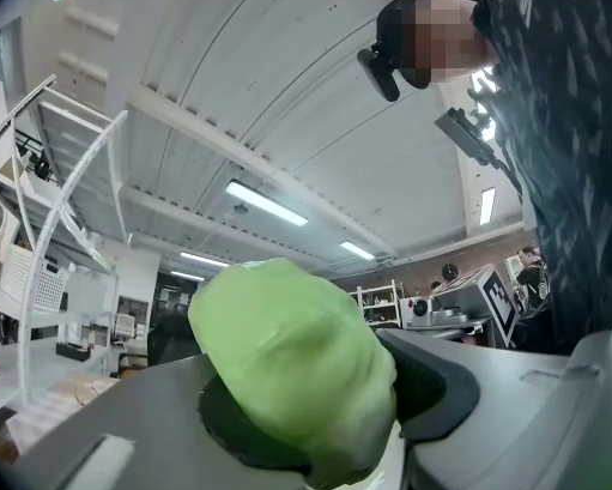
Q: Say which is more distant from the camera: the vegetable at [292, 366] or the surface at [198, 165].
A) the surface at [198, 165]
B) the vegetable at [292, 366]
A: A) the surface at [198, 165]
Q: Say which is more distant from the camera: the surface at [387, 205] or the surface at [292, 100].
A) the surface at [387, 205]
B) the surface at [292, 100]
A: A) the surface at [387, 205]
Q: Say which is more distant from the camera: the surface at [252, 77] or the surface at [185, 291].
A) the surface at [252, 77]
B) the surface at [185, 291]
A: B) the surface at [185, 291]
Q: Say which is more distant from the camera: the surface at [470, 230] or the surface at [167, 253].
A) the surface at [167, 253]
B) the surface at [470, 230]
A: A) the surface at [167, 253]
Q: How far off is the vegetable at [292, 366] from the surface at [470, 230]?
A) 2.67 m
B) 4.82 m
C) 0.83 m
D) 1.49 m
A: B) 4.82 m
